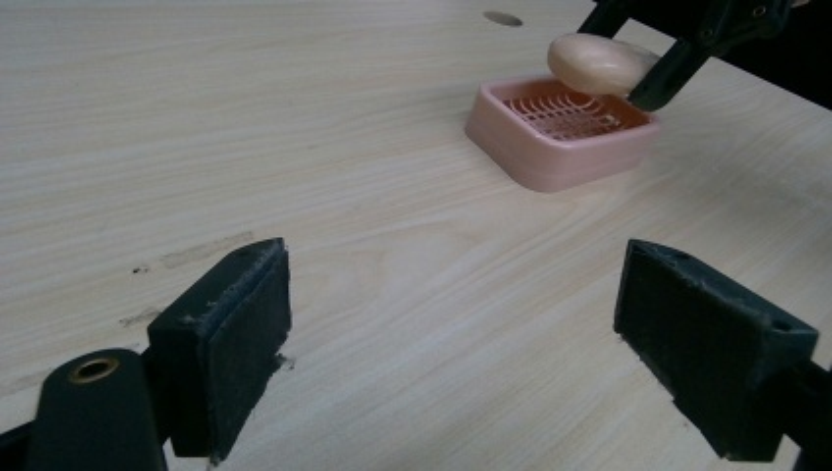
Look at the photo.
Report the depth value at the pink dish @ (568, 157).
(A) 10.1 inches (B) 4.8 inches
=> (A)
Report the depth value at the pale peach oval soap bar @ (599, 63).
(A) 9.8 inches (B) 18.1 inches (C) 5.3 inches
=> (A)
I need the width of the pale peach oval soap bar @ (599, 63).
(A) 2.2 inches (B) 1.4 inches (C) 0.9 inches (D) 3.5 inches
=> (B)
